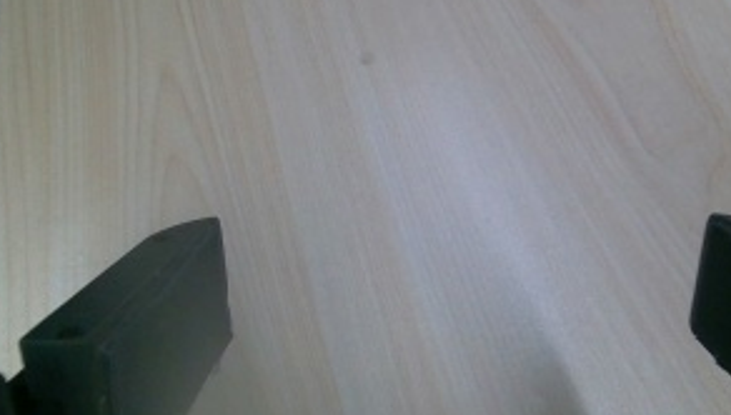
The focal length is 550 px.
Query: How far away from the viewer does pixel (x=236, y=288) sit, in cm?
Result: 18.2cm
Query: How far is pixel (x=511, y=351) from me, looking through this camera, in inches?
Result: 6.3in
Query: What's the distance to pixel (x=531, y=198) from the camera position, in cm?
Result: 17.9cm
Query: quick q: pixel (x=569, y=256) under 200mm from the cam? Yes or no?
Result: Yes
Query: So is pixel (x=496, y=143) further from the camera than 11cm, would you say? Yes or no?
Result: Yes
